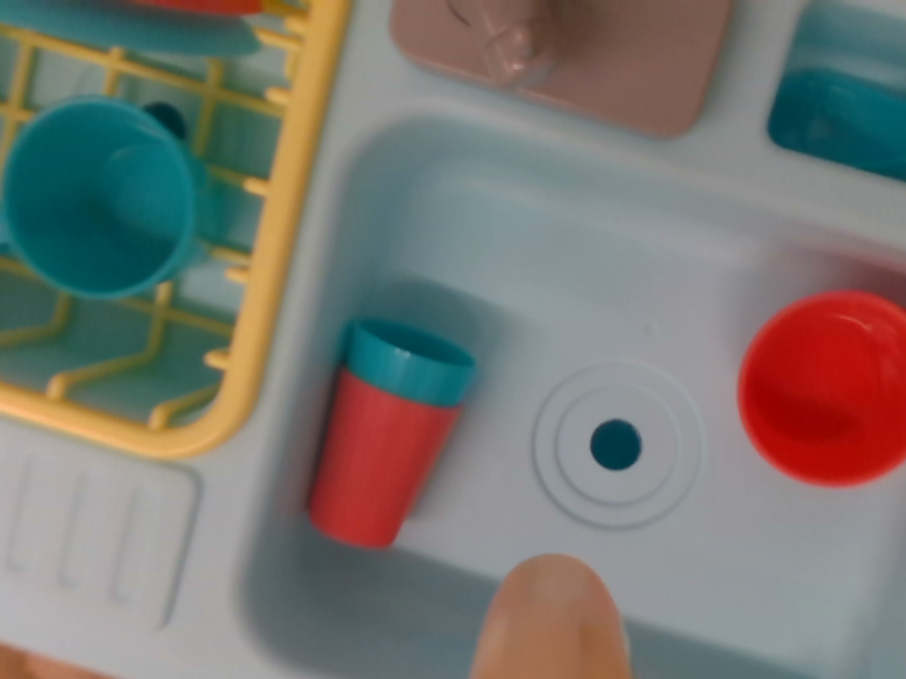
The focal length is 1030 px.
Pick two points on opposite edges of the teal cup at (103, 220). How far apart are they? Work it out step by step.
Actual span ≈ 5.7 cm
Edges: (97, 297), (113, 100)
Span in pixels = √((113 − 97)² + (297 − 100)²) = 198 px
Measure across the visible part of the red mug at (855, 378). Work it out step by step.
Actual span ≈ 5.7 cm
Edges: (854, 291), (857, 483)
Span in pixels = √((857 − 854)² + (483 − 291)²) = 192 px
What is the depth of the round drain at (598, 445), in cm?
35.6
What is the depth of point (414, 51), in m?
0.27
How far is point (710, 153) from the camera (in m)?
0.28
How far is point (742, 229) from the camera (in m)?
0.33
